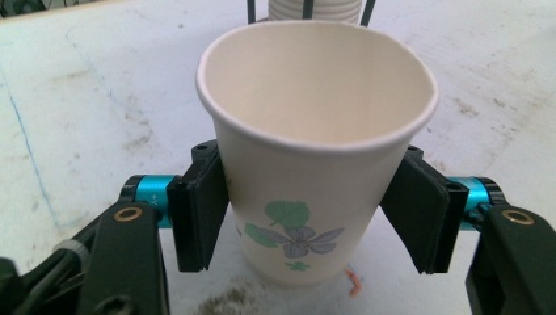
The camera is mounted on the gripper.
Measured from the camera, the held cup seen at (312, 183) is 6.4cm away.
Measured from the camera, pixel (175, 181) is 7.6cm away.
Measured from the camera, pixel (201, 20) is 28.8cm away.
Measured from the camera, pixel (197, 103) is 19.9cm away.
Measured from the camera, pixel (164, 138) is 17.5cm away.
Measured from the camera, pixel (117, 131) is 17.6cm away.
